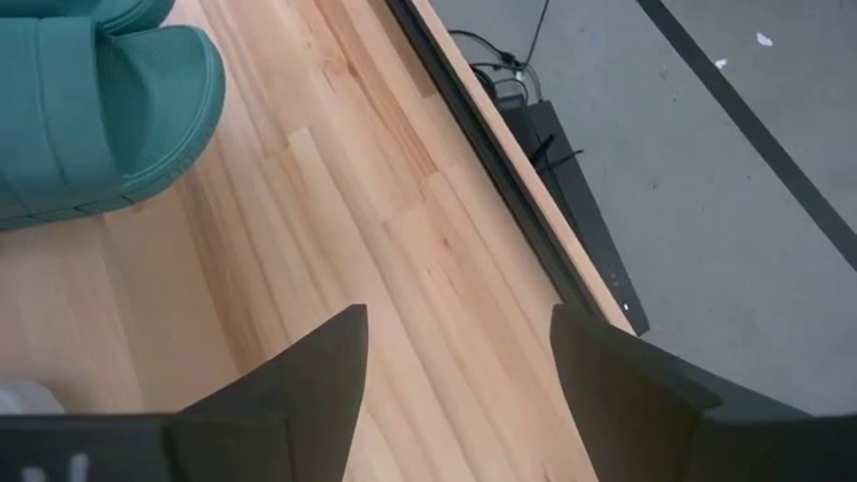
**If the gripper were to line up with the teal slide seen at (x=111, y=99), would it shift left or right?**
left

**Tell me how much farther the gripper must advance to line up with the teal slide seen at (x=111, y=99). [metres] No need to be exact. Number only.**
0.15

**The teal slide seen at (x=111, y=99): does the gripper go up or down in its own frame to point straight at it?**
up

